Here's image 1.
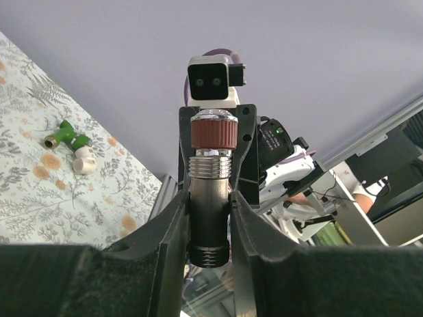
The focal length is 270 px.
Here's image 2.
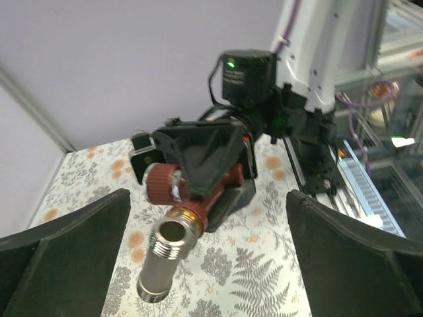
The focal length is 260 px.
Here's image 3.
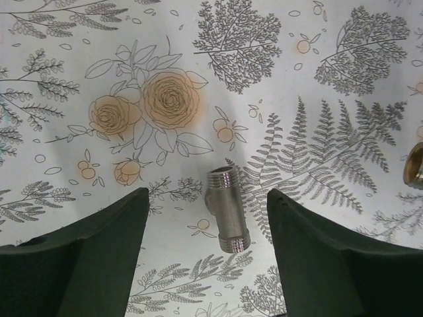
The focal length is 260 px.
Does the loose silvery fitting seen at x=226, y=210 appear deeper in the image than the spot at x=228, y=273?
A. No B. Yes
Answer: A. No
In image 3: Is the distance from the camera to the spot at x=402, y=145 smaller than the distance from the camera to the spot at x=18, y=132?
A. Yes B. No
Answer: B. No
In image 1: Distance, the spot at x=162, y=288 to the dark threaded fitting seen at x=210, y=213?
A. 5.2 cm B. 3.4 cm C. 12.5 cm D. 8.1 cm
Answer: A. 5.2 cm
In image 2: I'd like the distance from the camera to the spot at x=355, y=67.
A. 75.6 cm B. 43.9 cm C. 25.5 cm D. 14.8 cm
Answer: A. 75.6 cm
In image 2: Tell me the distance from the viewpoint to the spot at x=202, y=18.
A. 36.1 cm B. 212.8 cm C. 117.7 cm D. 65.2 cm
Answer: D. 65.2 cm
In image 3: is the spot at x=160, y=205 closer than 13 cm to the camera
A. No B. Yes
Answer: A. No
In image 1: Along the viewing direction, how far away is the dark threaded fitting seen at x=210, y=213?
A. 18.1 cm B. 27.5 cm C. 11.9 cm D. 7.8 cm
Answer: C. 11.9 cm
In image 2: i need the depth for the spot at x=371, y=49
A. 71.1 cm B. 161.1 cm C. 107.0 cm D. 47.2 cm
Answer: A. 71.1 cm
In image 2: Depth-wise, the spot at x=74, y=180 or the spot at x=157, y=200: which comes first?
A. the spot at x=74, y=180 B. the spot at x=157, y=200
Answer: B. the spot at x=157, y=200
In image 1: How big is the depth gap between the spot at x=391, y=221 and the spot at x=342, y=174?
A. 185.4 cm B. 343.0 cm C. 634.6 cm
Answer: B. 343.0 cm
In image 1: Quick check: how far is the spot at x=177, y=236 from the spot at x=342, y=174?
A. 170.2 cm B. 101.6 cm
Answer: B. 101.6 cm
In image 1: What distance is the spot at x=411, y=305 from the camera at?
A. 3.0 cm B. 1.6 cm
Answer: A. 3.0 cm
